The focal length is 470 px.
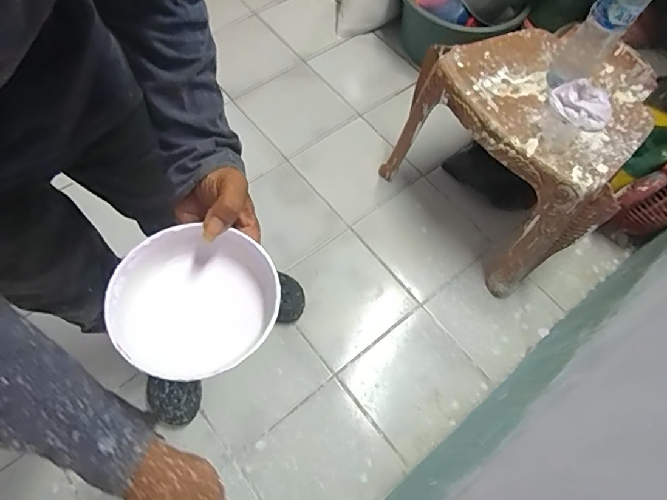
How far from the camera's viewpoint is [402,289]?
1.30 m

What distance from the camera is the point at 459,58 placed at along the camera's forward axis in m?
1.09

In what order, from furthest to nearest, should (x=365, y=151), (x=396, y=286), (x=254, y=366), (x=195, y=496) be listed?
(x=365, y=151)
(x=396, y=286)
(x=254, y=366)
(x=195, y=496)

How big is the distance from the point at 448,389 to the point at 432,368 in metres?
0.06

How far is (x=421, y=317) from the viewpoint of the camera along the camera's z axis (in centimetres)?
127.0

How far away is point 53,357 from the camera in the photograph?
1.245 feet

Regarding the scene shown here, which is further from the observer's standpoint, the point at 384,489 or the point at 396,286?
the point at 396,286

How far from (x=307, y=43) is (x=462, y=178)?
2.495 feet

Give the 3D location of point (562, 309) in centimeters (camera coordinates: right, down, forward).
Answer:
(63.4, 16.4, 129.8)

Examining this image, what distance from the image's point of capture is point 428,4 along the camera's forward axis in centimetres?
150.3

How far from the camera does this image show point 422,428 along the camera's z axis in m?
1.13

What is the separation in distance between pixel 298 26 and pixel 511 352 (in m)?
1.36

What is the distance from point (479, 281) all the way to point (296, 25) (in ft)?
3.82

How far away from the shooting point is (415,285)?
4.289 ft

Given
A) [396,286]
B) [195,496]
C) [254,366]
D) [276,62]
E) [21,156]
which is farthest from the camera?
[276,62]

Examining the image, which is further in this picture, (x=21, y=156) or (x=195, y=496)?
(x=21, y=156)

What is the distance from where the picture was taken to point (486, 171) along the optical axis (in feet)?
4.99

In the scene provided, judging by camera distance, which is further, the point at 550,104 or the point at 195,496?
the point at 550,104

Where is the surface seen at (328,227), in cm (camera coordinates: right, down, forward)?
(-1.5, -6.5, 136.9)

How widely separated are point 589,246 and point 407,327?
63.4 cm

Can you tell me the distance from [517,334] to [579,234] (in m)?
0.33

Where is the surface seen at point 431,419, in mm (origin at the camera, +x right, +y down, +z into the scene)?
(239, 413, 1139)

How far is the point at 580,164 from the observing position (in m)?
0.99
